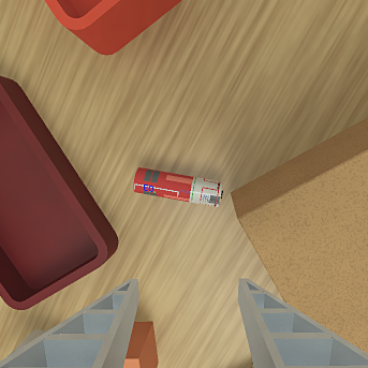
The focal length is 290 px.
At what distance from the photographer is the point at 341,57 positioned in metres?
0.225

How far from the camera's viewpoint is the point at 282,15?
8.93 inches

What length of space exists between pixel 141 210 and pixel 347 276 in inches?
6.53

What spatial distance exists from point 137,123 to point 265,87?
10.7 cm

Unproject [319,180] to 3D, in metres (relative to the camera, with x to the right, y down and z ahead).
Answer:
(0.068, -0.001, 0.145)

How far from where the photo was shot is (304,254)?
0.150 meters

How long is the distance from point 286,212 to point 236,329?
0.163 m

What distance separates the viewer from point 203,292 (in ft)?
0.849

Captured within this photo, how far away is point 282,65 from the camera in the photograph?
23.0 cm

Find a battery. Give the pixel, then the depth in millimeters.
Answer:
[178, 187], 229 millimeters

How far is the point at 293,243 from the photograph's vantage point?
150 mm

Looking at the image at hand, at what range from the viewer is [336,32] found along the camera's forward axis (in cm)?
22.3

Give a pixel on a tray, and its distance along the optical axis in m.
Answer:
(6, 189), 0.267 m

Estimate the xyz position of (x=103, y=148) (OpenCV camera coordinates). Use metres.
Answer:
(-0.069, -0.029, 0.255)

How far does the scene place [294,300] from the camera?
15.3cm
